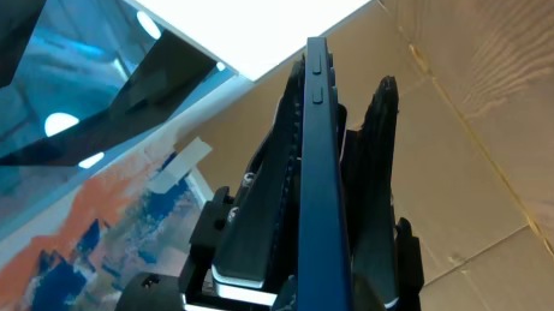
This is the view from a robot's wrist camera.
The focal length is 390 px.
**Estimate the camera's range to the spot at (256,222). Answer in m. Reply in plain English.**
The spot at (256,222) lies at roughly 0.128 m from the camera.

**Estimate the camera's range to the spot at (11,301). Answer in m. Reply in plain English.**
The spot at (11,301) lies at roughly 1.075 m from the camera.

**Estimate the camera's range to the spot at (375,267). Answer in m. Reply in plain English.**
The spot at (375,267) lies at roughly 0.125 m from the camera.

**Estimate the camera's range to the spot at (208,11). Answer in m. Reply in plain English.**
The spot at (208,11) lies at roughly 0.643 m from the camera.

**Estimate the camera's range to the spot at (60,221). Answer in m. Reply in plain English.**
The spot at (60,221) lies at roughly 1.051 m from the camera.

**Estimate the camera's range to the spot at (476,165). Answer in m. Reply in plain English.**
The spot at (476,165) lies at roughly 0.806 m from the camera.

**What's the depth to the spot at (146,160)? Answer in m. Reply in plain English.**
Relative to the camera, the spot at (146,160) sits at a depth of 0.986 m.

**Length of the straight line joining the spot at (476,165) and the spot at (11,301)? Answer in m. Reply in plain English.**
The distance separating the spot at (476,165) and the spot at (11,301) is roughly 1.212 m.

